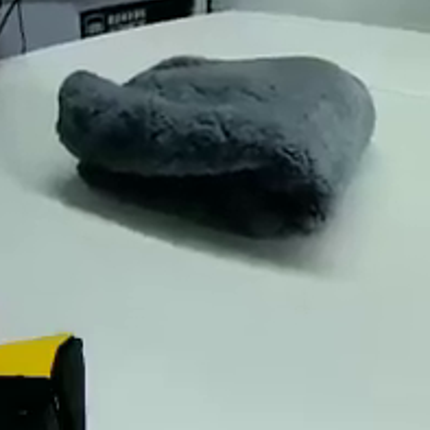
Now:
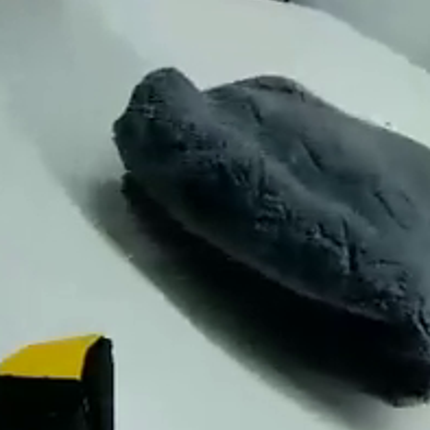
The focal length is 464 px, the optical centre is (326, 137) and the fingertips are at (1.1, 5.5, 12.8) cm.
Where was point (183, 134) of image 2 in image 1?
[95, 104]
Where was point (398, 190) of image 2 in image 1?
[261, 85]
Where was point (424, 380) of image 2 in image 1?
[313, 201]
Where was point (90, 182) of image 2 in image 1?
[55, 180]
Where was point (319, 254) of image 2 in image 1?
[201, 136]
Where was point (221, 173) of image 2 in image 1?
[126, 116]
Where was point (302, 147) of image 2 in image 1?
[190, 88]
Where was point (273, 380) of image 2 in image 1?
[212, 250]
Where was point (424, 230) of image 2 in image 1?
[285, 98]
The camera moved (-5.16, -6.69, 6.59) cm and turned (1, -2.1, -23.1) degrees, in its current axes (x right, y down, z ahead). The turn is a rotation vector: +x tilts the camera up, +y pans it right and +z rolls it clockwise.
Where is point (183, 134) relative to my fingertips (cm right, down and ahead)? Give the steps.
Same point in image 1: (95, 104)
Lens distortion: too large to triangulate
Depth by eye ≈ 19.9 cm
Right of the camera ≈ -6.3 cm
Down from the camera ≈ -0.1 cm
Offset = (right, down, depth) - fingertips = (-6.3, -0.1, 19.9) - (1.1, 5.5, 12.8) = (-7.4, -5.6, 7.1) cm
Is that point where the fingertips would close? no
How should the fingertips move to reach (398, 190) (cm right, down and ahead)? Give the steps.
Same point in image 1: (261, 85)
Lens distortion: small
With the camera's turn undone = (261, 85) rotated by (-1, 2.1, 23.1) degrees = (302, 75)
Parallax in y = 75 - 190 = -115 px
Pixels from centre = 75 - 137 = -62 px
Depth = (focal length × move down - pixels from centre × move ahead) / parallax = (464 × (-6.69) - (-62) × 6.59) / (-115) = (-3104.16 - (-408.58)) / (-115) = -2695.58 / (-115) = 23.4 cm
Right of the camera = (x - centre x) × depth / focal length = (398 - 326) × 23.4 / 464 = 3.6 cm
Down from the camera = (y - centre y) × depth / focal length = (190 - 137) × 23.4 / 464 = 2.7 cm
Offset = (right, down, depth) - fingertips = (3.6, 2.7, 23.4) - (1.1, 5.5, 12.8) = (2.5, -2.8, 10.6) cm
Is that point where the fingertips would close? no
